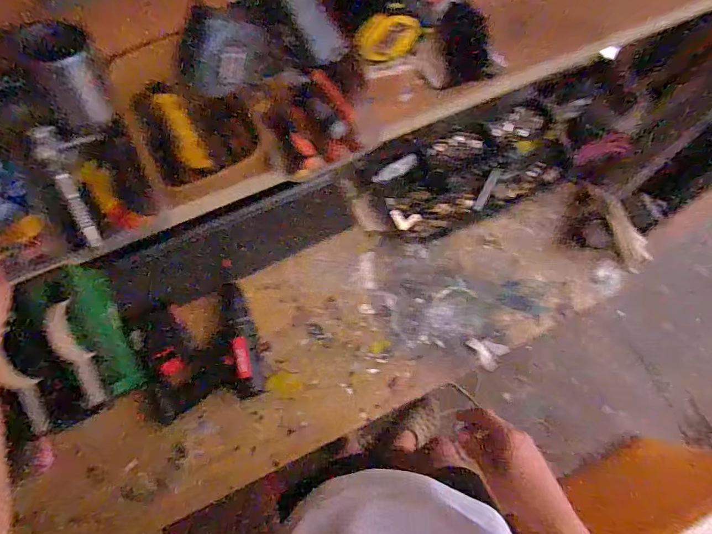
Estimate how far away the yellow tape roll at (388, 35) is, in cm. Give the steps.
Edge pixels: (354, 38), (418, 38)
True span ≈ 5.4 cm
Span in the image = 418 - 354 = 64 px
Focal length ≈ 420 px
Distance = focal length × true span / span in the image = 420 × 5.4 / 64 = 35.4 cm
